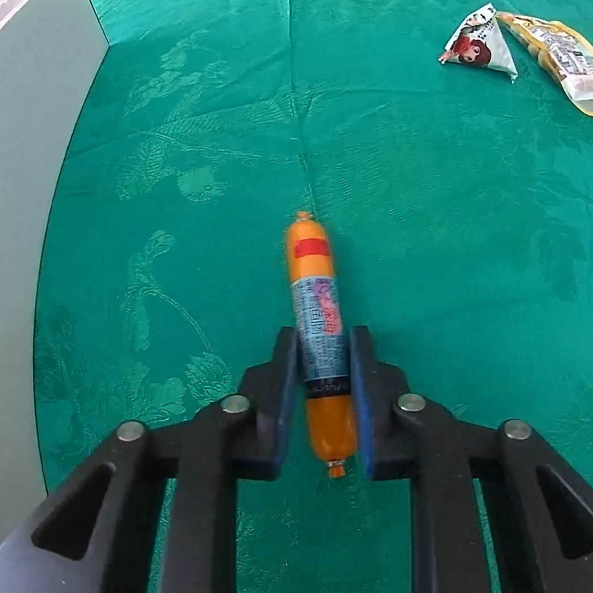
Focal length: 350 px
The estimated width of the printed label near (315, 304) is 1.5 cm.
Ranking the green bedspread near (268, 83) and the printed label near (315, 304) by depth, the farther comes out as the green bedspread.
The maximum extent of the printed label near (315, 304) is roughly 3.6 cm.
